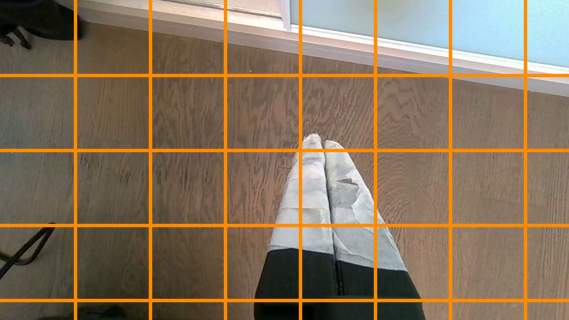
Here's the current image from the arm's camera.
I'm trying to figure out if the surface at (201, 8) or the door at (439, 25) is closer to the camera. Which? The door at (439, 25).
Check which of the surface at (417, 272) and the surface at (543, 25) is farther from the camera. The surface at (417, 272).
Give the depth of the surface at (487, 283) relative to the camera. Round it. 58 cm.
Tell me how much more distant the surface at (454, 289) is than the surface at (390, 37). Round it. 8 cm.
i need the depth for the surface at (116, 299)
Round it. 59 cm.
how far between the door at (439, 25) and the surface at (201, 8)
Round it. 38 cm.
